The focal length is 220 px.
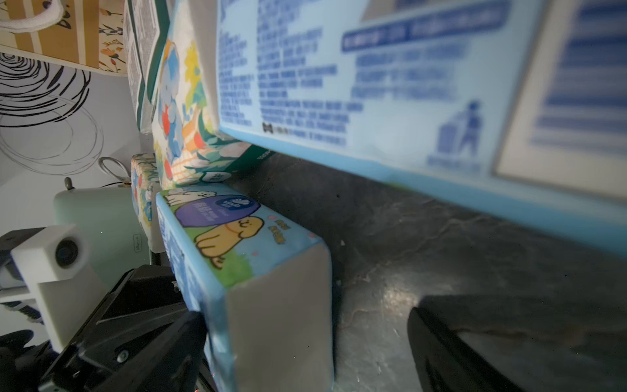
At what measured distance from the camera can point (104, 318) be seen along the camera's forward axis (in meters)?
0.178

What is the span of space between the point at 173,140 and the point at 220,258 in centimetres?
9.8

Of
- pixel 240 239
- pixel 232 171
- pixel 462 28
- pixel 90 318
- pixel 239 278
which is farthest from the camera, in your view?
pixel 90 318

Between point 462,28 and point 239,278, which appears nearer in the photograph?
point 462,28

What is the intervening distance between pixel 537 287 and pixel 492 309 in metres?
0.015

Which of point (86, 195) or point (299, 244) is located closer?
point (299, 244)

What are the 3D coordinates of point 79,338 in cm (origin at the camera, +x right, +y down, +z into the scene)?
(-17.5, 10.3, 16.8)

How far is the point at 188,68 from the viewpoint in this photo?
116mm

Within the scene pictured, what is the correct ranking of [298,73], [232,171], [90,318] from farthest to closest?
[90,318] → [232,171] → [298,73]

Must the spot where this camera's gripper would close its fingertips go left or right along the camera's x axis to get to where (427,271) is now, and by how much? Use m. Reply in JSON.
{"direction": "right", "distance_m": 0.050}

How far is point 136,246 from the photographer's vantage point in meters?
0.496

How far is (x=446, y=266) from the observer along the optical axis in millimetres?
86

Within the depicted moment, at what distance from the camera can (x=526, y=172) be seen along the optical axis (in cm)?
2.9

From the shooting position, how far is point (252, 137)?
0.081 metres

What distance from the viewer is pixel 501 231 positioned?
0.241 feet

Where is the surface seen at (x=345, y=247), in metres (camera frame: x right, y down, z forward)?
(0.021, 0.027, 0.122)

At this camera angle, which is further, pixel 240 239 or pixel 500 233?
pixel 240 239

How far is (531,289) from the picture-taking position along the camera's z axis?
0.069 meters

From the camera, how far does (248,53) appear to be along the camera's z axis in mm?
69

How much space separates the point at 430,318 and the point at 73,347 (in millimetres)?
250

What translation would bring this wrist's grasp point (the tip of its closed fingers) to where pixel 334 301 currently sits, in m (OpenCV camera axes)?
(0.016, 0.009, 0.036)

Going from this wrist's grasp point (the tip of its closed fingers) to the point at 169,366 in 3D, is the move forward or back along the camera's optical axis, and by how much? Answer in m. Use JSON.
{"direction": "back", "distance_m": 0.023}

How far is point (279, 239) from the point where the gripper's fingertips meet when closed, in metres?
0.035

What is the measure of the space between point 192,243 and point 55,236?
0.473 feet

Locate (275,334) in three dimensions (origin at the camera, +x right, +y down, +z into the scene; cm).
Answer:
(-1.3, 5.3, 9.0)

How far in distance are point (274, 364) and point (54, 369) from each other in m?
0.182

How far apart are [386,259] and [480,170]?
0.081m
